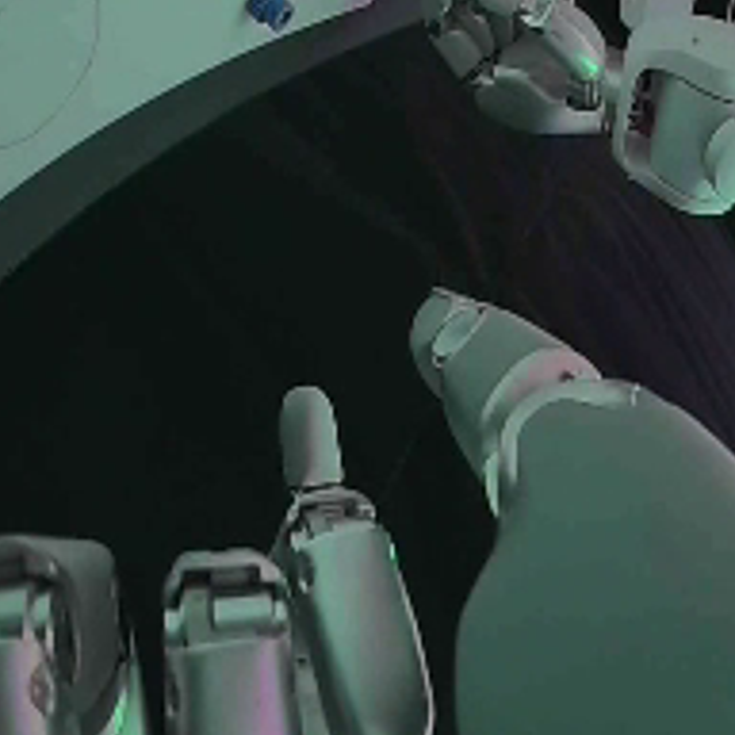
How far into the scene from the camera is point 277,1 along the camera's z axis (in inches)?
10.71

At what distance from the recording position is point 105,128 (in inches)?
9.92

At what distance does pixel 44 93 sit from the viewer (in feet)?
0.616

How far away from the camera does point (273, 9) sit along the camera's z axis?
27.3 cm

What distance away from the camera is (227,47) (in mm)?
291

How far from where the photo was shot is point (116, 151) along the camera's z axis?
277 millimetres
